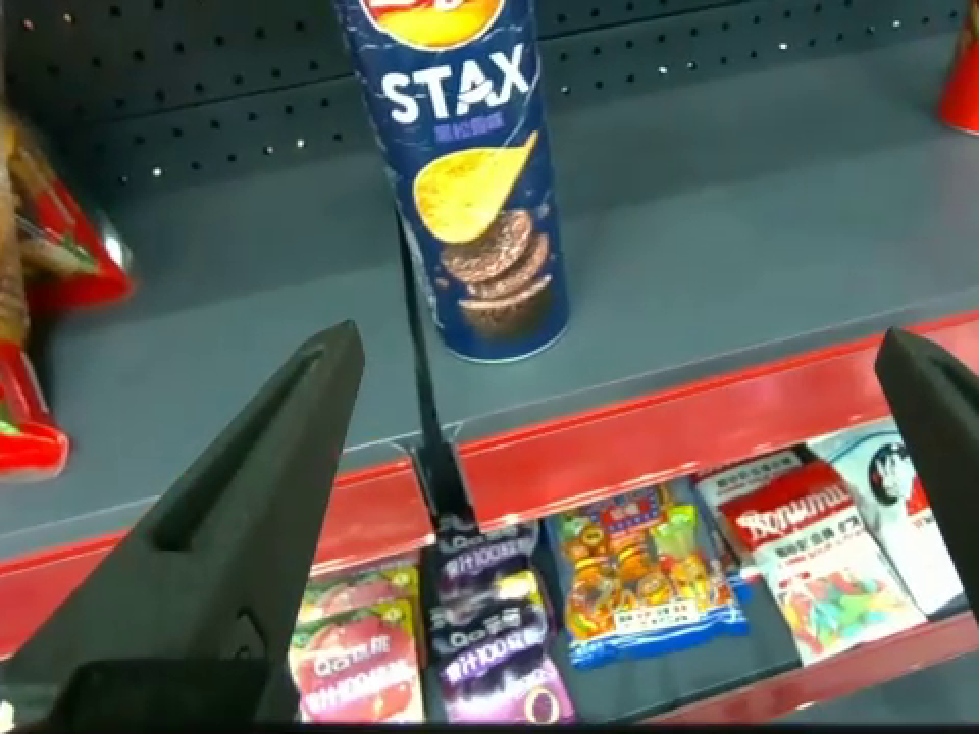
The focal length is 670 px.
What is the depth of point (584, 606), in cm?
61.6
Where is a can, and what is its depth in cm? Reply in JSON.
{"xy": [445, 54], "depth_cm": 21.0}
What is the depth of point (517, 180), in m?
0.248
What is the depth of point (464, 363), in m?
0.307
